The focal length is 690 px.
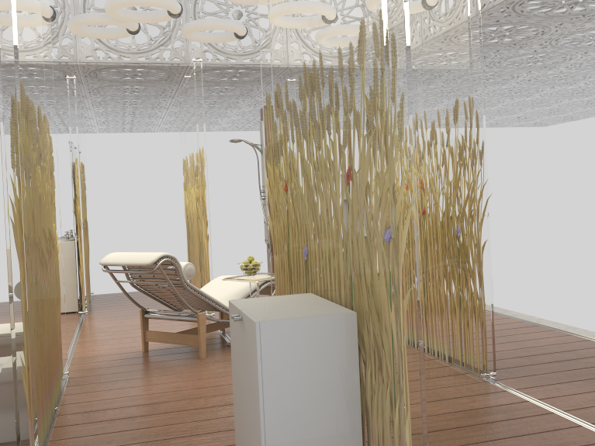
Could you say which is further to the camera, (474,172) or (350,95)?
(474,172)

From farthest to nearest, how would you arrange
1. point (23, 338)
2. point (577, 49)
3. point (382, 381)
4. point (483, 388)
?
1. point (577, 49)
2. point (483, 388)
3. point (23, 338)
4. point (382, 381)

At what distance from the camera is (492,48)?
7817 mm

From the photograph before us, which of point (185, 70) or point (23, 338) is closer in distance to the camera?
point (23, 338)

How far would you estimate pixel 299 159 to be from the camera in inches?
121

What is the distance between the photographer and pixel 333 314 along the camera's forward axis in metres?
2.38

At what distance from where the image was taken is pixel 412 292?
2.12 m

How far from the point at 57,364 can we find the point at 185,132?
171 inches

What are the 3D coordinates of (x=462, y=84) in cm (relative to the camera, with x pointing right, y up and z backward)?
(100, 84, -412)

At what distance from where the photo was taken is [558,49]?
7.99 m

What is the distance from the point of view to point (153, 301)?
27.8ft

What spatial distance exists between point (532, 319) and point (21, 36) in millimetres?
5451

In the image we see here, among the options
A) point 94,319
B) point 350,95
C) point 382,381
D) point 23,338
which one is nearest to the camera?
point 382,381

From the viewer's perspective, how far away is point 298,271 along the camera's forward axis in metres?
3.20

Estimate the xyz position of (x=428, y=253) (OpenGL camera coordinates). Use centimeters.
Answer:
(91, -21, -473)

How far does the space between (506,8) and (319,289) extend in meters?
4.36

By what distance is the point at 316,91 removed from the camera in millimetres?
2765

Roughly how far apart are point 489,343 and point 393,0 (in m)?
2.60

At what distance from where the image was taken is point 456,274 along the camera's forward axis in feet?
14.2

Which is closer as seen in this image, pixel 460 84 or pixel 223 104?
pixel 460 84

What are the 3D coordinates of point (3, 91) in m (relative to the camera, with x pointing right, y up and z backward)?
(-1.27, 0.57, -3.02)

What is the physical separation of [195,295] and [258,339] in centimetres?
287

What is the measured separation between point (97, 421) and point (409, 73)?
8.74 feet
